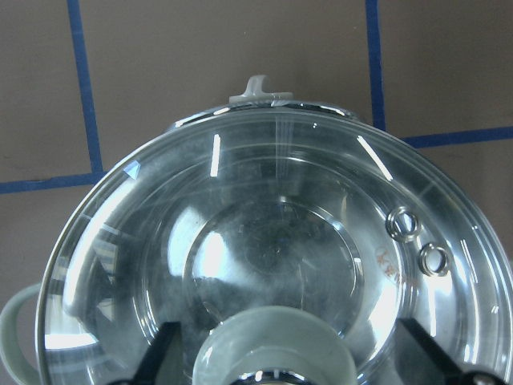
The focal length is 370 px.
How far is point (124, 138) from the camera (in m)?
0.317
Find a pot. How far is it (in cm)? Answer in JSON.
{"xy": [273, 208], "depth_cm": 26.7}
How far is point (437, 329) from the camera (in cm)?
21.0
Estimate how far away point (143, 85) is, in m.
0.311
